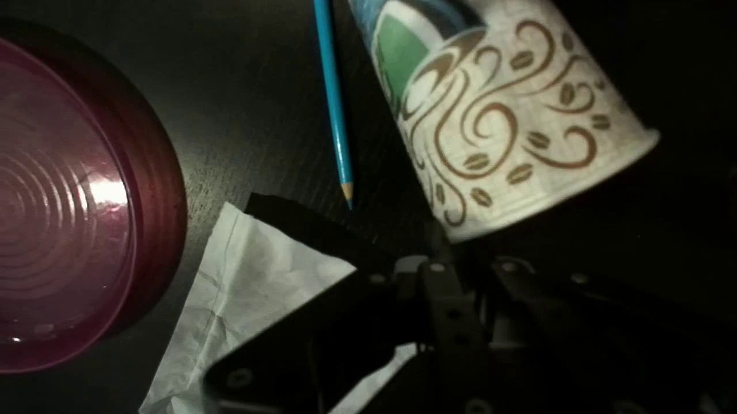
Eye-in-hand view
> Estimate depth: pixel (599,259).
~22.4cm.
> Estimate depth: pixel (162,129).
~22.6cm.
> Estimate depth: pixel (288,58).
~21.1cm.
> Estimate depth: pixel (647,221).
~21.8cm.
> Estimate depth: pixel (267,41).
~21.0cm.
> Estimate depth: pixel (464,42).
~12.9cm.
